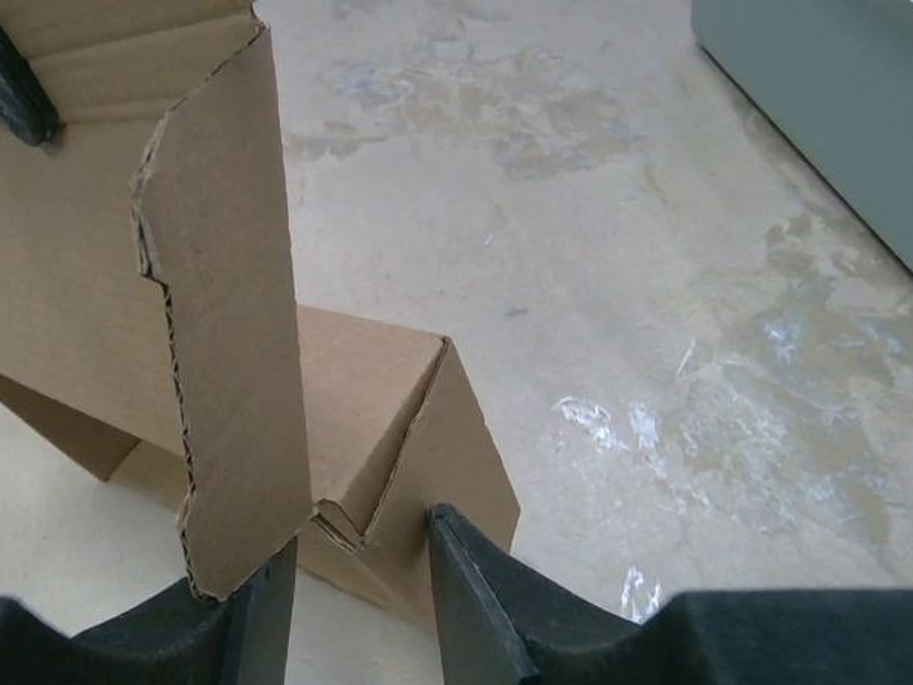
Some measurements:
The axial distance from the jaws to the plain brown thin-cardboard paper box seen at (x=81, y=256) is 45 millimeters.
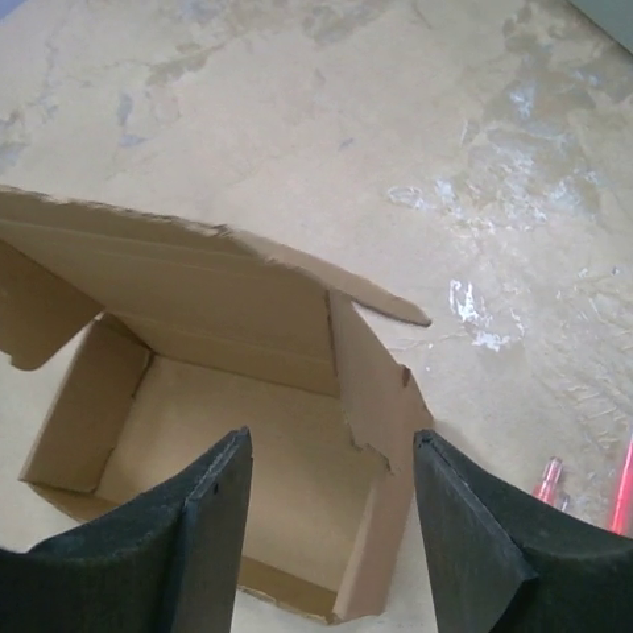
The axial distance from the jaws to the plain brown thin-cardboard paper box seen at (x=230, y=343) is 96 millimeters.
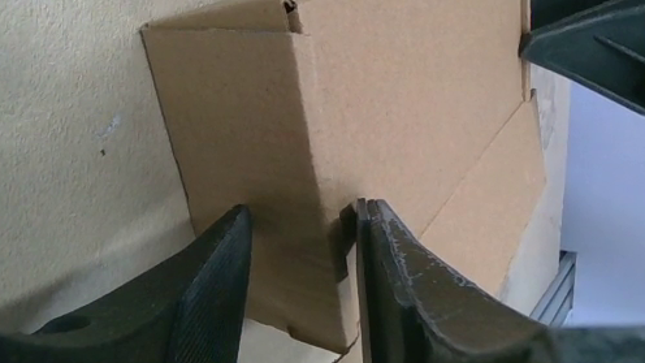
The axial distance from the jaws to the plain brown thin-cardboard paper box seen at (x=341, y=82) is 17 millimeters.
